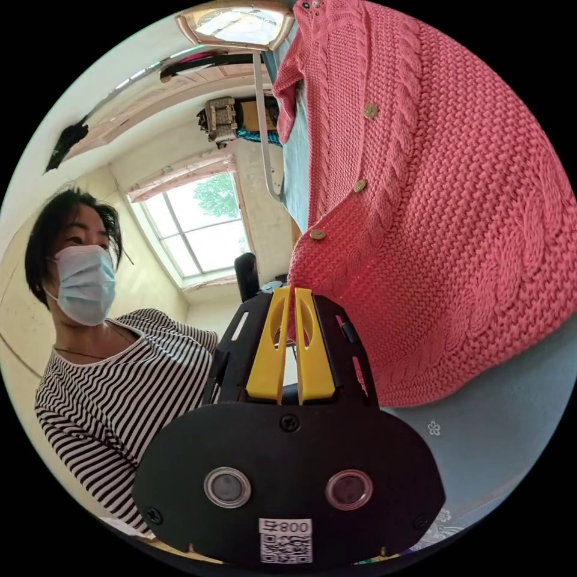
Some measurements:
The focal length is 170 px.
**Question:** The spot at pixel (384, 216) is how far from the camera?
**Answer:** It's roughly 12.7 centimetres from the lens.

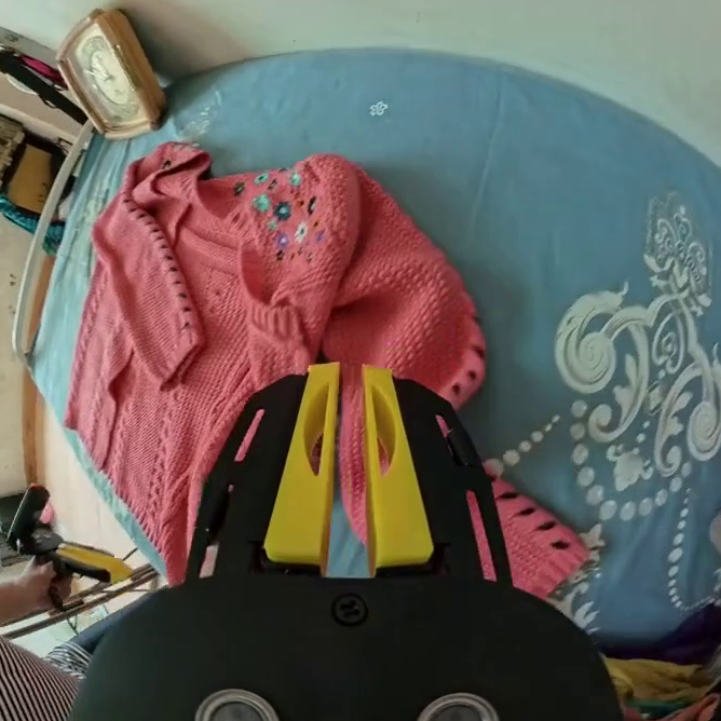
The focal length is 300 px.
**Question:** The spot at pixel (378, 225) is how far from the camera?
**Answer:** It's roughly 24.7 centimetres from the lens.

